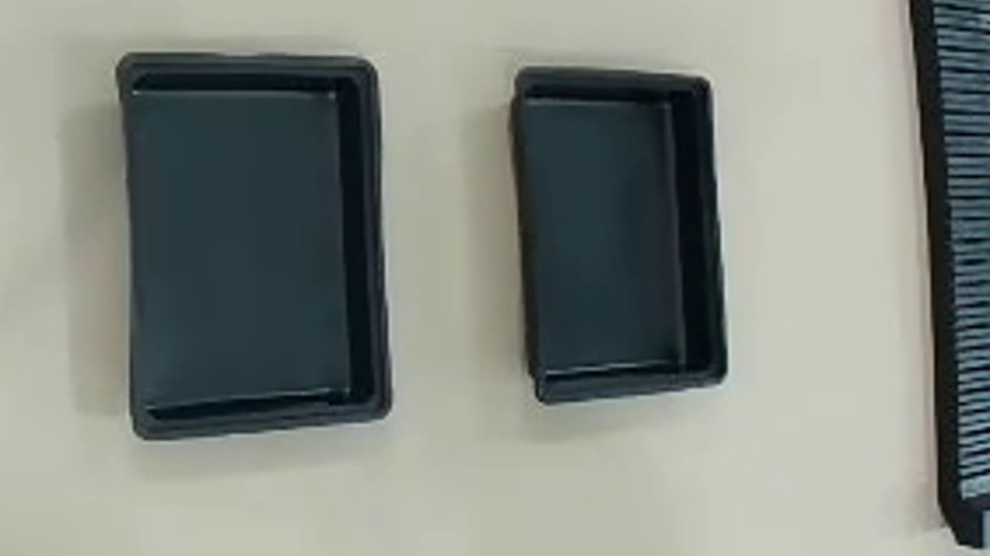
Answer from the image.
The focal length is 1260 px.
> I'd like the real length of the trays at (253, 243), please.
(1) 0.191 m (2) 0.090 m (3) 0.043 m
1
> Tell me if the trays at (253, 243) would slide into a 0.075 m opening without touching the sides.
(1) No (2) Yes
1
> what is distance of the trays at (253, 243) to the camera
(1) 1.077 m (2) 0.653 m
2
